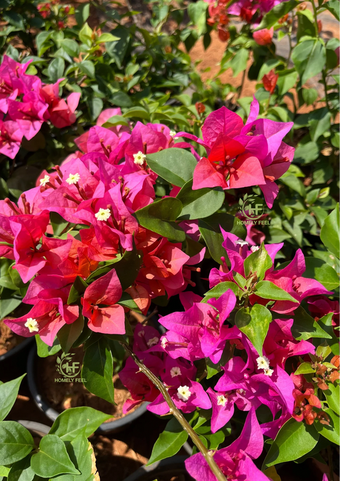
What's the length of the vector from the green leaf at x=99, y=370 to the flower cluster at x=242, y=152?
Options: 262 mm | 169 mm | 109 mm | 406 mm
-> 262 mm
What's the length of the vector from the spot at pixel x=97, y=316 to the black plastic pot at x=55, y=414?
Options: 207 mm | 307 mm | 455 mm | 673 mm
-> 307 mm
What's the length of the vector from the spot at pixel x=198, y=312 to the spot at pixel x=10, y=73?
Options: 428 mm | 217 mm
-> 428 mm
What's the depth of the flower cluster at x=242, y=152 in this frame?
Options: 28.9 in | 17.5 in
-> 17.5 in
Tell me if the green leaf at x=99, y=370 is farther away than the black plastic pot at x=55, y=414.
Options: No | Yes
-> No
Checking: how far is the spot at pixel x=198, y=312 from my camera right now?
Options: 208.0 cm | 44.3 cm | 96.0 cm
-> 44.3 cm
